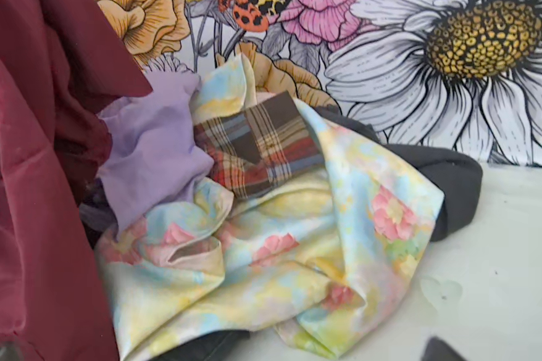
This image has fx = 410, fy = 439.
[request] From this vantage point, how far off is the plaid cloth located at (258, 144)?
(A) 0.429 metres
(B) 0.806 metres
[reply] (A) 0.429 metres
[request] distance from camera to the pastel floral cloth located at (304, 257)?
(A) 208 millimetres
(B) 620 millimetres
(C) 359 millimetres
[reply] (C) 359 millimetres
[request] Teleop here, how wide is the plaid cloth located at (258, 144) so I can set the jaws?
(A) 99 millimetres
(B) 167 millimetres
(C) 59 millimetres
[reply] (A) 99 millimetres
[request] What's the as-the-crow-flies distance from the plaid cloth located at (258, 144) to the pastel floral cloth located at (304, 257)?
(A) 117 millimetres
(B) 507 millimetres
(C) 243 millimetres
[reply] (A) 117 millimetres
